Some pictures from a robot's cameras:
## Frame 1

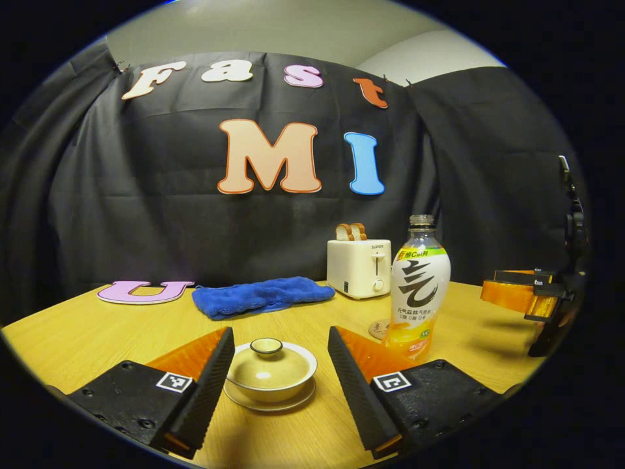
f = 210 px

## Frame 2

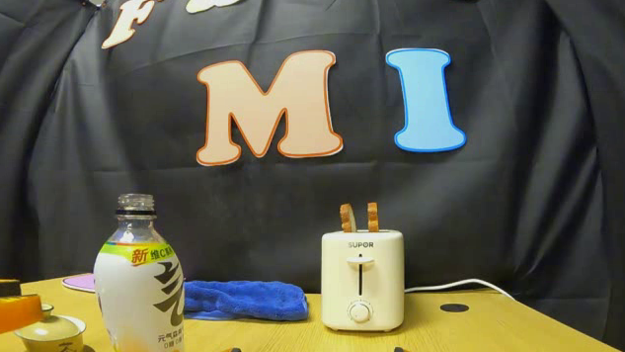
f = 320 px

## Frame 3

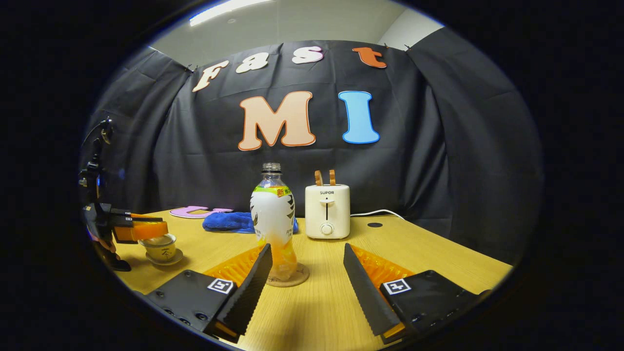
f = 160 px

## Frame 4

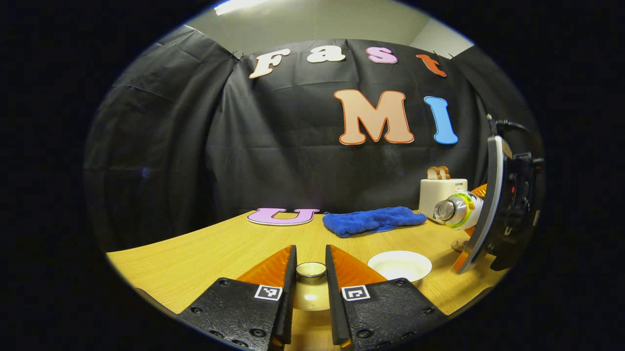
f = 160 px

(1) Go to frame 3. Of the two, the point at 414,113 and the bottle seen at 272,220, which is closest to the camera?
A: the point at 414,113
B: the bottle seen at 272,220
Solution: B: the bottle seen at 272,220
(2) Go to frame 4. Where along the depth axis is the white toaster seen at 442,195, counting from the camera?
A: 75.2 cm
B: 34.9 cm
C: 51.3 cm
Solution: B: 34.9 cm
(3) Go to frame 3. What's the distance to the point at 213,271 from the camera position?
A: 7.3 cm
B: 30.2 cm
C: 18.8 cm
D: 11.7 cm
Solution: A: 7.3 cm
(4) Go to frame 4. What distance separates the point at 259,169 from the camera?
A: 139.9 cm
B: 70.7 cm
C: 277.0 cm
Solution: B: 70.7 cm
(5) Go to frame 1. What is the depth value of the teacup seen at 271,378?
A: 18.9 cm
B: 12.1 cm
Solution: B: 12.1 cm
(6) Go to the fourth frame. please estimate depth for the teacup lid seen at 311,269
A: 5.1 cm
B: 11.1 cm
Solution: B: 11.1 cm
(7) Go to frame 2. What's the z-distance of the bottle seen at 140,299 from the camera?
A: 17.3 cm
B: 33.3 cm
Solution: A: 17.3 cm
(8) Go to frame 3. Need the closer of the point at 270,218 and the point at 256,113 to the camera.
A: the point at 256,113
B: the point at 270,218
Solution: B: the point at 270,218
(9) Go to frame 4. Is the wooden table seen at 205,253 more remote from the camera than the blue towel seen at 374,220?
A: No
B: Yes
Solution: A: No
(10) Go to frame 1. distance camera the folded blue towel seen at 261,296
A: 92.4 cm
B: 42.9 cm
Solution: B: 42.9 cm
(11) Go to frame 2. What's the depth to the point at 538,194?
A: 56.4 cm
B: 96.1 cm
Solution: A: 56.4 cm
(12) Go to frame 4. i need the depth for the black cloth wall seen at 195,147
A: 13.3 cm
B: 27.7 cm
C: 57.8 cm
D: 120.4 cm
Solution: C: 57.8 cm
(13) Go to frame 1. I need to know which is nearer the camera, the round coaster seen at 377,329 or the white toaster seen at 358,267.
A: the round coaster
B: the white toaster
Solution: A: the round coaster
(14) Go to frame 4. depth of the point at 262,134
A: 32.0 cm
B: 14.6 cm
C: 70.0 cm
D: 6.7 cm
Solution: C: 70.0 cm
